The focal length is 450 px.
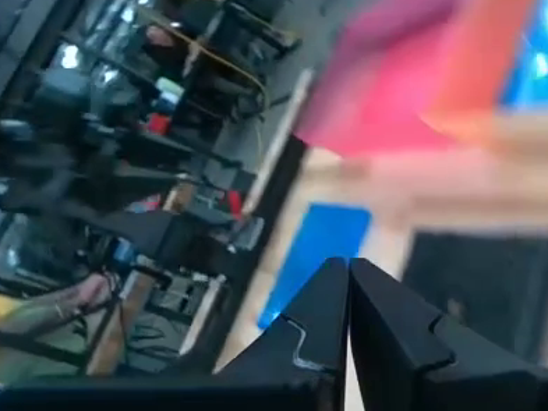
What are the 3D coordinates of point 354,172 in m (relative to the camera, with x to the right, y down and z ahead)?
(0.098, -0.040, 0.542)

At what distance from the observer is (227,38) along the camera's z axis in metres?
4.689

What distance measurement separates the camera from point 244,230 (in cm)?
69.4

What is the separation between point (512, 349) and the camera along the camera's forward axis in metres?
0.260

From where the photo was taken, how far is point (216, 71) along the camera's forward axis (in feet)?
15.387

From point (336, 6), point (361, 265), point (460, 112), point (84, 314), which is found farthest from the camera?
point (336, 6)

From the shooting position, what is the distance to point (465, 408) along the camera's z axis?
0.047 meters

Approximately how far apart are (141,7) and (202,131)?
1335 mm

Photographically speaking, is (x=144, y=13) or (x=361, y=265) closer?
(x=361, y=265)

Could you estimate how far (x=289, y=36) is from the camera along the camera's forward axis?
188.62 inches

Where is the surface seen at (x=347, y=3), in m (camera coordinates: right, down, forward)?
(0.604, -1.639, 3.623)

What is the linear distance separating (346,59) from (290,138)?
0.192m

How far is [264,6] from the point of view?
16.363ft

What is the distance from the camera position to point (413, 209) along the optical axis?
0.411 m

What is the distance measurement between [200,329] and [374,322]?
0.725m

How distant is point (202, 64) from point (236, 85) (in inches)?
18.32

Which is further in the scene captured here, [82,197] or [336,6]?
[336,6]

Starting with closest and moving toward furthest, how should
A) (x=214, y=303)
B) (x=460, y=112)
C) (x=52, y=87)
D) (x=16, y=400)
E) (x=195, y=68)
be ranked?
(x=16, y=400) → (x=460, y=112) → (x=52, y=87) → (x=214, y=303) → (x=195, y=68)

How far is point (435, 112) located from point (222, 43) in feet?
15.107

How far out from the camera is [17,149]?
425 mm

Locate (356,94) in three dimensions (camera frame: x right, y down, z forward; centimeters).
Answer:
(11.2, -15.0, 60.4)

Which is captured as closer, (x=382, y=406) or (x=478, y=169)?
(x=382, y=406)

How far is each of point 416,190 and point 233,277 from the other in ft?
1.132
